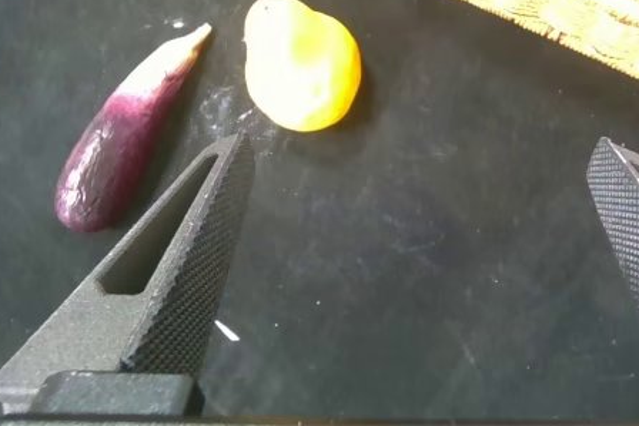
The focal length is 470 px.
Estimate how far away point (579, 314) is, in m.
0.250
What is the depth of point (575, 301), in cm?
25.1
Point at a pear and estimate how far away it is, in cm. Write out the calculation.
Location: (301, 63)
Edge pixels: (303, 3), (303, 131)
Size in the image = 131 - 3 = 128 px
Real size: about 7.2 cm
Depth = focal length * real size / size in the image = 470 * 7.2 / 128 = 26.4 cm
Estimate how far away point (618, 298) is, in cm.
24.5
